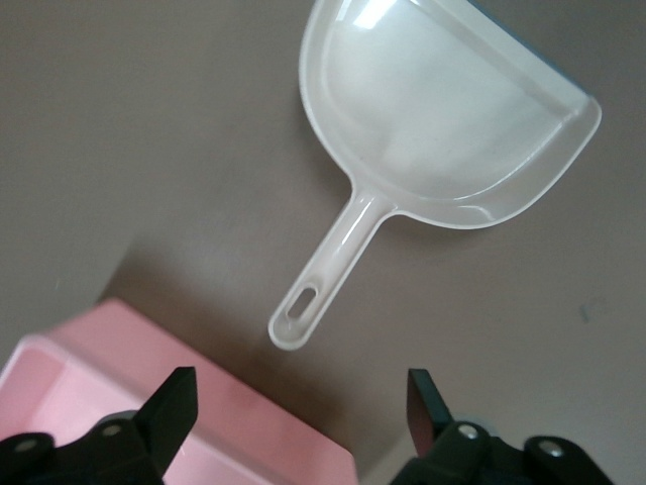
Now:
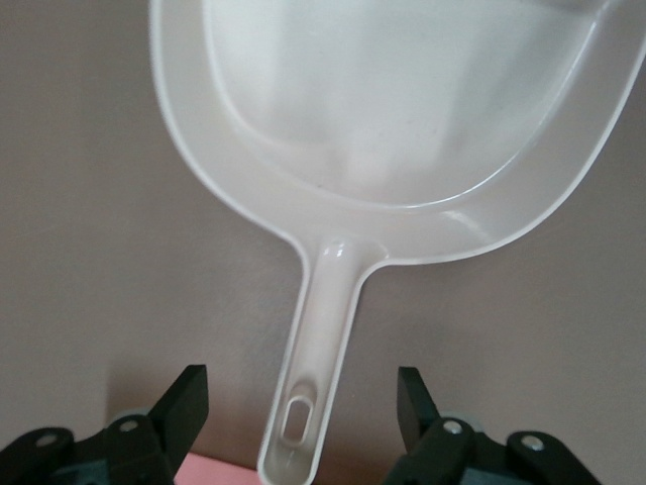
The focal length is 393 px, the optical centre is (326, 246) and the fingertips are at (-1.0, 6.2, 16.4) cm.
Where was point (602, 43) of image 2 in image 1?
[560, 138]
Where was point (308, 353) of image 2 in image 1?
[327, 260]
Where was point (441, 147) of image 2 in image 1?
[450, 163]
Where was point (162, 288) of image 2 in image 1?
[210, 192]
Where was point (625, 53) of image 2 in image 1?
[570, 148]
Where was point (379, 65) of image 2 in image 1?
[428, 96]
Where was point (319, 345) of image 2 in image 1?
[335, 258]
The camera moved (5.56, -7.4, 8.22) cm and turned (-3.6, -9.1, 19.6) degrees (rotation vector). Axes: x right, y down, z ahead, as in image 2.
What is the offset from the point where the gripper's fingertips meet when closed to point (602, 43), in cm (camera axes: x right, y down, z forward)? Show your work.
Match in image 1: (560, 138)
Lens distortion: small, but the point shifts too little to triangulate reliably
Depth ≈ 20.4 cm
Right of the camera ≈ 14.5 cm
Down from the camera ≈ -10.7 cm
Offset = (right, down, depth) − fingertips = (14.5, -10.7, 20.4) − (-1.0, 6.2, 16.4) = (15.5, -16.9, 4.0) cm
Between the fingers? no
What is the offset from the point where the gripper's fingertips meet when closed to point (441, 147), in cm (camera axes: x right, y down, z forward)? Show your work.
Match in image 1: (450, 163)
Lens distortion: small
Without the rotation = (450, 163) rotated by (3.6, 9.1, -19.6) degrees = (481, 80)
Shift in y = 80 − 147 = -67 px
Pixels from centre = 80 − 246 = -166 px
Depth = (focal length × move down − pixels from centre × move ahead) ÷ shift = (393 × (-7.4) − (-166) × 8.22) ÷ (-67) = (-2908.2 − (-1364.52)) ÷ (-67) = -1543.68 ÷ (-67) = 23.0 cm
Right of the camera = (x − centre x) × depth ÷ focal length = (441 − 326) × 23.0 ÷ 393 = 6.7 cm
Down from the camera = (y − centre y) × depth ÷ focal length = (147 − 246) × 23.0 ÷ 393 = -5.8 cm
Offset = (right, down, depth) − fingertips = (6.7, -5.8, 23.0) − (-1.0, 6.2, 16.4) = (7.7, -12.0, 6.6) cm
Between the fingers? no
